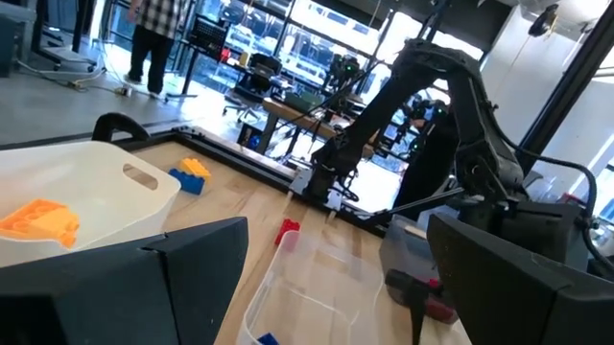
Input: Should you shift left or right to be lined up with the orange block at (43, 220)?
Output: left
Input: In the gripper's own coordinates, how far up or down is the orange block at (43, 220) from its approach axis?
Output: 7.9 centimetres down
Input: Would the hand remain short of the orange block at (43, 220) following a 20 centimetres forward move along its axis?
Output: No
